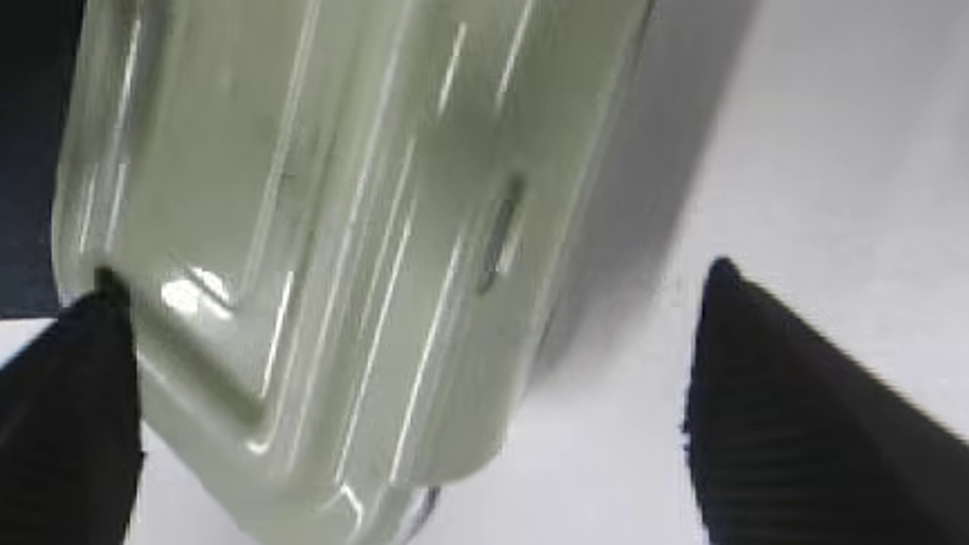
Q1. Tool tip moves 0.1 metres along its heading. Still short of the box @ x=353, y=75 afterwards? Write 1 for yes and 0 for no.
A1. 0

